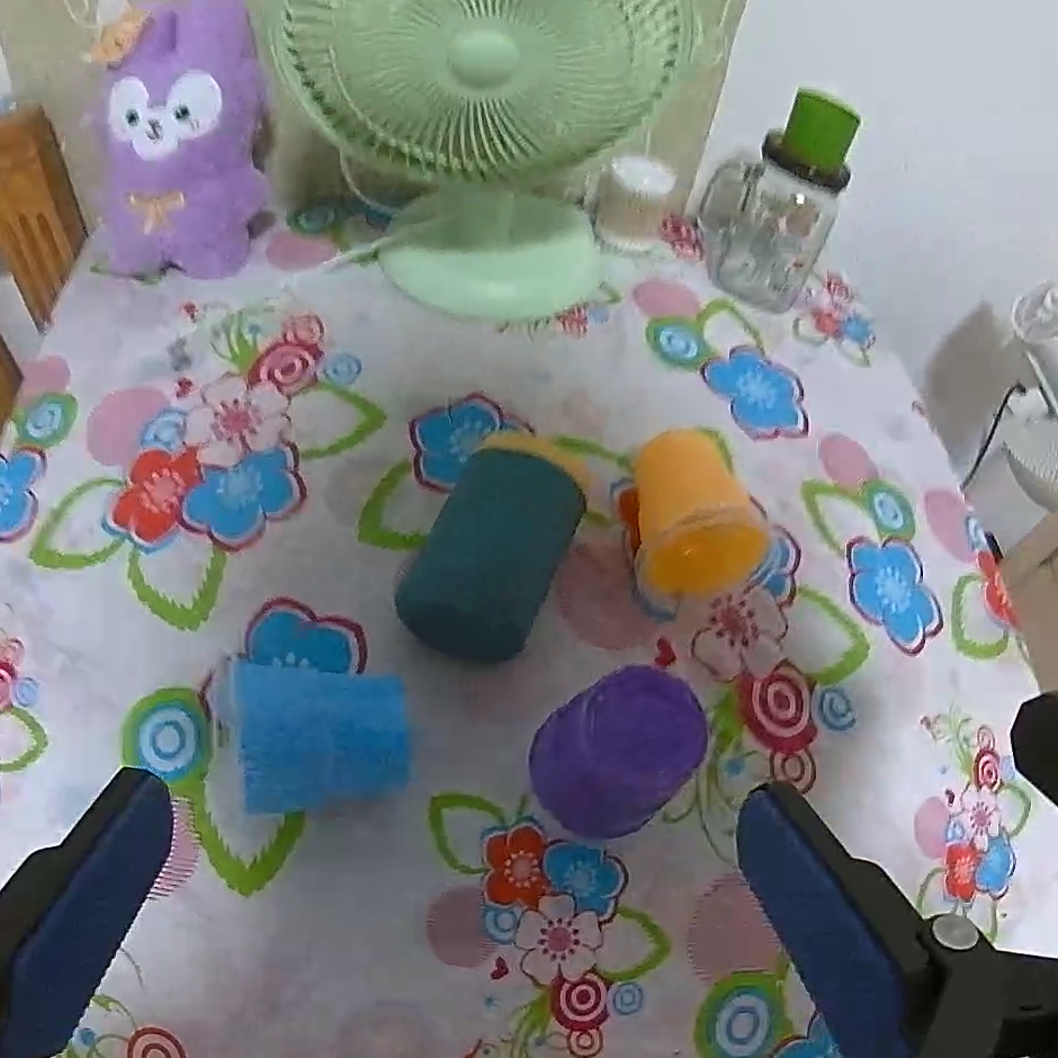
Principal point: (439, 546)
1. What is the 3D position of the purple plush toy relative to the camera, given as x, y, z in millimeters with axes x right, y up, z backward?
(-187, 347, -370)
